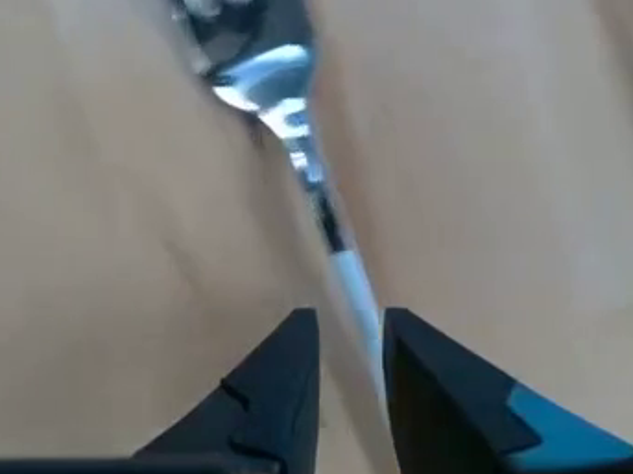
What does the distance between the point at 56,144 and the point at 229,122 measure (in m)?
0.033

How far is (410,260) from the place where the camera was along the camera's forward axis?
0.117 m

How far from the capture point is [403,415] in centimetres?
9.2

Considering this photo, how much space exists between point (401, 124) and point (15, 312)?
82 millimetres

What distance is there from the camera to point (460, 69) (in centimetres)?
11.7

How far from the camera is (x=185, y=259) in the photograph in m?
0.114

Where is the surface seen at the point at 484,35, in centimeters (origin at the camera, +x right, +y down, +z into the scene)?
(3.3, -3.9, 11.7)

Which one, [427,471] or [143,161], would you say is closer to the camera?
[427,471]

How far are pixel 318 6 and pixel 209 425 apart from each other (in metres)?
0.082

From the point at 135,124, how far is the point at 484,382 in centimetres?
7.8

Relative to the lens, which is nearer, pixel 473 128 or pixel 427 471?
pixel 427 471

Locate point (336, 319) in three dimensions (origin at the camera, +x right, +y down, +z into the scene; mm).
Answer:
(4, 16, 116)

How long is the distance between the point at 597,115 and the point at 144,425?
10.6cm

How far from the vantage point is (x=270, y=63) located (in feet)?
0.360

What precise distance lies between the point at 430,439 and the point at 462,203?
0.051 m

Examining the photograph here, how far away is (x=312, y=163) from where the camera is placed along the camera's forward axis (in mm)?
114

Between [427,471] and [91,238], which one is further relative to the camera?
[91,238]

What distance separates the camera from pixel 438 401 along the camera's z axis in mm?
77

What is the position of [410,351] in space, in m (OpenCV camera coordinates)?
(0.014, 0.017, 0.088)

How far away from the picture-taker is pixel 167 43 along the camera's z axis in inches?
4.45

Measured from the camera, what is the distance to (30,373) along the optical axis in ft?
0.373
